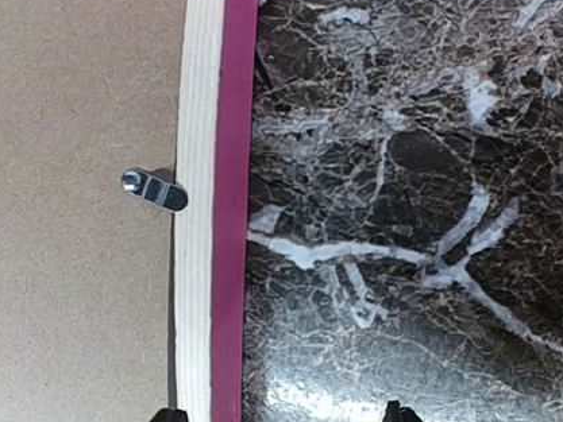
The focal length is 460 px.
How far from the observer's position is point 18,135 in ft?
0.426

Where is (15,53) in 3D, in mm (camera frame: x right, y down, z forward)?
(-87, -51, 128)

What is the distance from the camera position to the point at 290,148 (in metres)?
0.141

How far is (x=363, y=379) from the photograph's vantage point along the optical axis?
0.135 meters

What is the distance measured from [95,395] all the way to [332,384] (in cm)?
7.8

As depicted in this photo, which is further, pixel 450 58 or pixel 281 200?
pixel 281 200

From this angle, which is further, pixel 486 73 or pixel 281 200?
pixel 281 200

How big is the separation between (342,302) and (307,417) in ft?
0.145

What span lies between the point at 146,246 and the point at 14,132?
5.8 cm

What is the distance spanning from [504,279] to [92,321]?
0.398 feet

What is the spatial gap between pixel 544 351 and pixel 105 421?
0.454ft

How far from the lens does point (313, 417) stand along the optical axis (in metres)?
0.145

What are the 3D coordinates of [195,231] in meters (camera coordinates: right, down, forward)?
(-0.024, 0.006, 0.126)

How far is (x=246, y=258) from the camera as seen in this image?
0.150 m

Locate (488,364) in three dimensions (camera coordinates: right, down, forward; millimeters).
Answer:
(58, 44, 118)

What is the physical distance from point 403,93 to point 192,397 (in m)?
0.110

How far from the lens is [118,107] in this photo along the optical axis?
127mm

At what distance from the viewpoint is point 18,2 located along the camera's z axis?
0.125 metres

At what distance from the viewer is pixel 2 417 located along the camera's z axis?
0.143 m

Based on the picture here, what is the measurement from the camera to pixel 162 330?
0.131 m

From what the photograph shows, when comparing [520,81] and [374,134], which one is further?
[374,134]
